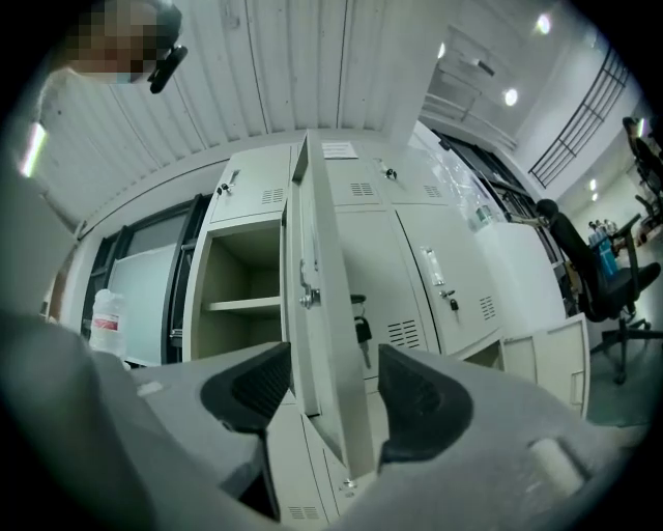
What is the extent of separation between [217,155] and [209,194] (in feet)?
1.549

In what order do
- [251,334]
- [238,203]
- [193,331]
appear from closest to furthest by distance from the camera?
[193,331] → [238,203] → [251,334]

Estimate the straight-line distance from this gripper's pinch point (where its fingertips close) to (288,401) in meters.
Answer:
0.280

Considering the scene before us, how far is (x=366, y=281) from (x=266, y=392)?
1.063 feet

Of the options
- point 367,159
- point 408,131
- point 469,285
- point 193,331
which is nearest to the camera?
point 193,331

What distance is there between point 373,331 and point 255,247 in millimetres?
491

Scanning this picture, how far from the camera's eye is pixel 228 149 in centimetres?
126.2

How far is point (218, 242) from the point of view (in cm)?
45.8

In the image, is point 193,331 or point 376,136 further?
point 376,136

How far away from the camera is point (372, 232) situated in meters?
0.423

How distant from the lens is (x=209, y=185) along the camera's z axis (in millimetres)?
1389

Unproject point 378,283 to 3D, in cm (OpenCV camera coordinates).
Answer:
(11.2, 4.3, 36.5)

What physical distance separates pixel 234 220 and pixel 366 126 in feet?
6.029

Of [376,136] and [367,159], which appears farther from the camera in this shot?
[376,136]

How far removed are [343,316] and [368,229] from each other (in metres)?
0.359

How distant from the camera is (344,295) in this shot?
4.52 inches

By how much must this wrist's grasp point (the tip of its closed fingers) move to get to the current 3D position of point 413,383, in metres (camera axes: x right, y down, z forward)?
(0.043, -0.001, -0.052)

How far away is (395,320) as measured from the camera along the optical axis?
0.330 m

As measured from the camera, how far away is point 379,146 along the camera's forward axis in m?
0.638

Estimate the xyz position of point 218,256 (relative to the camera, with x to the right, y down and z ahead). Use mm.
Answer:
(-385, -31, 460)

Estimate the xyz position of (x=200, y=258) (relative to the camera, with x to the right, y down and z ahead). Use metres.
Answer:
(-0.378, -0.020, 0.370)

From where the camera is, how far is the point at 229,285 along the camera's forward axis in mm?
524

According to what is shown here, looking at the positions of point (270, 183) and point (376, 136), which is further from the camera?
point (376, 136)

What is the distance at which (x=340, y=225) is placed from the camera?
1.403 ft

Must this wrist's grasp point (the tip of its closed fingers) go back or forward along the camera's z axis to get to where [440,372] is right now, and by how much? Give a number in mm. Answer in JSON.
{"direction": "back", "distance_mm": 57}

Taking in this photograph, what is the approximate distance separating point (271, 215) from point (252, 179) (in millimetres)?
217

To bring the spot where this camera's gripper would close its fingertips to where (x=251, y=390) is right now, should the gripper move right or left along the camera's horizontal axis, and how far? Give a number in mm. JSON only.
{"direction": "left", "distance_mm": 28}
